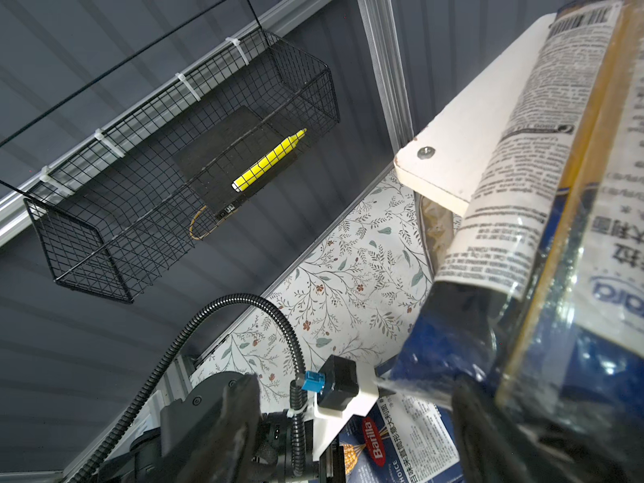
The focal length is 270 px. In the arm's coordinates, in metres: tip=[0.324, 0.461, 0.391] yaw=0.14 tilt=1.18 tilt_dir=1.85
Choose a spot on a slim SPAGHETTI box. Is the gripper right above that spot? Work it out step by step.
Slim SPAGHETTI box: at (398, 443)
Going straight down, the gripper lands at: (433, 446)
Offset right in the image ~ -0.042 m
Offset up in the image ~ 0.004 m
Image right, in the arm's axes = (cos(yaw), sin(yaw)) = (cos(0.14), sin(0.14)) = (0.990, 0.140)
Image up, in the arm's axes = (-sin(yaw), cos(yaw)) = (-0.140, 0.990)
Move = offset right * image right + offset up * image up = -0.042 * (0.990, 0.140) + 0.004 * (-0.140, 0.990) = (-0.042, -0.002) m
Target = tip + move = (0.324, 0.461) + (-0.042, -0.002) = (0.282, 0.459) m
Distance to move = sqrt((-0.042)**2 + (-0.002)**2) = 0.042 m
Lined up (within 0.02 m)? 0.042 >= 0.02, so no
